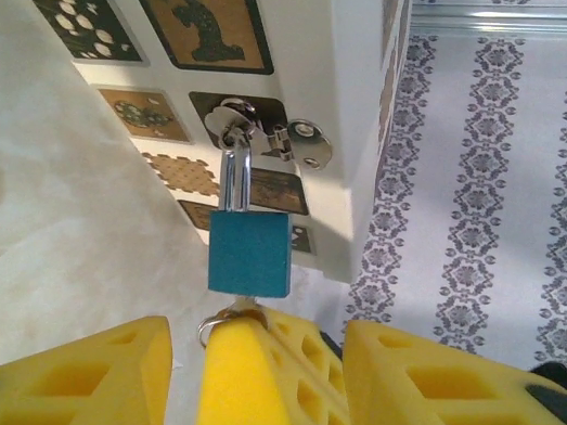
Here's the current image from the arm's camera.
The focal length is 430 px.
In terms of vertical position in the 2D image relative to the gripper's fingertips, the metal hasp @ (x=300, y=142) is further up.
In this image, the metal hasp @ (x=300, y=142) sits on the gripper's right.
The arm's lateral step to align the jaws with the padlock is 0.002 meters to the left.
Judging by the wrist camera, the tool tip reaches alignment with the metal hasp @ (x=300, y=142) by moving up.
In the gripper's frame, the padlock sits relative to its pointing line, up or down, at 0.002 meters up.
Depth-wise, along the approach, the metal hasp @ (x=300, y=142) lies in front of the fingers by 0.042 meters.
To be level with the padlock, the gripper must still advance 0.036 meters.
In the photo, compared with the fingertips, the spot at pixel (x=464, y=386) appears lower.
